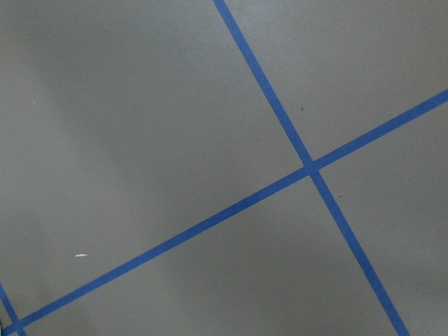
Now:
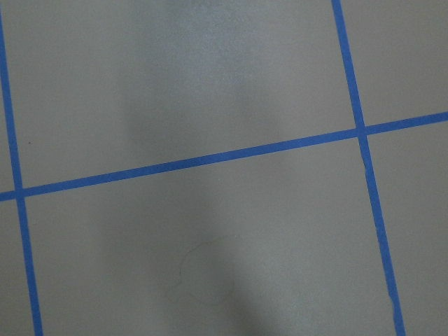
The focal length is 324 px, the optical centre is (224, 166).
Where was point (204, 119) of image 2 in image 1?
out of view
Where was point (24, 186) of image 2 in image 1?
[310, 159]
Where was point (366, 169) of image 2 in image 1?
out of view
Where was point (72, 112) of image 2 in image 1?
[336, 58]
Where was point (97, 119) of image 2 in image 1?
[369, 55]
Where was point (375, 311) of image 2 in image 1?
out of view
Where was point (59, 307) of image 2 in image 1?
[402, 278]
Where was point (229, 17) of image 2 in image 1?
out of view
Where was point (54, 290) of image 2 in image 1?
[389, 261]
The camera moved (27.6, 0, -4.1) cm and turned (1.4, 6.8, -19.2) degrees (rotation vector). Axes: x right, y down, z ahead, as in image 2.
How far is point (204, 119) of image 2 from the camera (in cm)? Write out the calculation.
Same point in image 1: out of view, so can't triangulate
Estimated depth ≈ 36.8 cm
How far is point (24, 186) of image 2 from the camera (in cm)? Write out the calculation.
Same point in image 1: (310, 159)
Lens distortion: small
Without the rotation = (310, 159) rotated by (-1.4, -6.8, 19.2) degrees = (267, 189)
Parallax in x = 267 - 24 = 243 px
Pixels from centre = 267 - 224 = 43 px
Depth = (focal length · move right - pixels from centre · move ahead) / parallax = (324 · 27.6 - 43 · (-4.1)) / 243 = (8942.4 - (-176.3)) / 243 = 9118.7 / 243 = 37.5 cm
